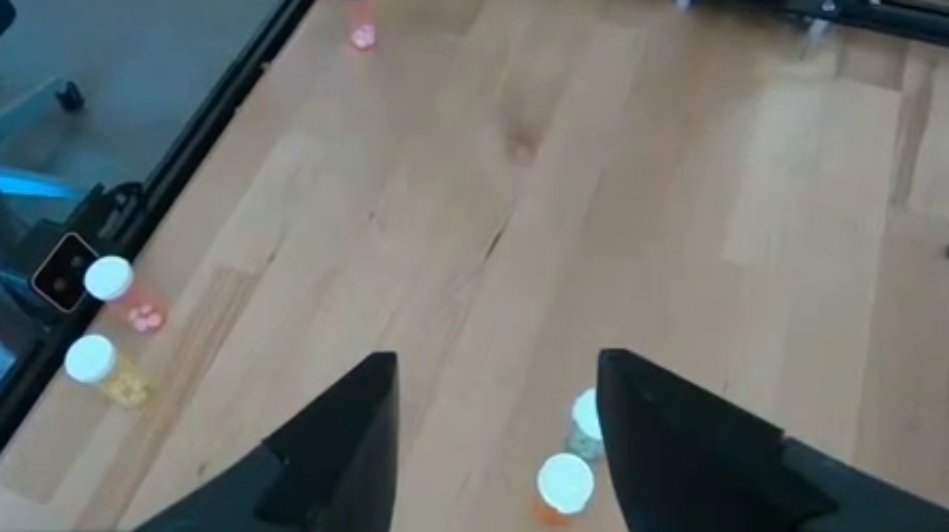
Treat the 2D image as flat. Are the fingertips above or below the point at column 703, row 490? above
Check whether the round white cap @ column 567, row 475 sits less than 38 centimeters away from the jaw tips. yes
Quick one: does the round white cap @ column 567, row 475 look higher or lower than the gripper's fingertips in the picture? lower
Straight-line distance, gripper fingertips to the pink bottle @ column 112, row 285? approx. 36.4 centimeters
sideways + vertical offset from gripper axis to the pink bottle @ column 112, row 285 left: 20.7 centimeters, then down: 9.8 centimeters
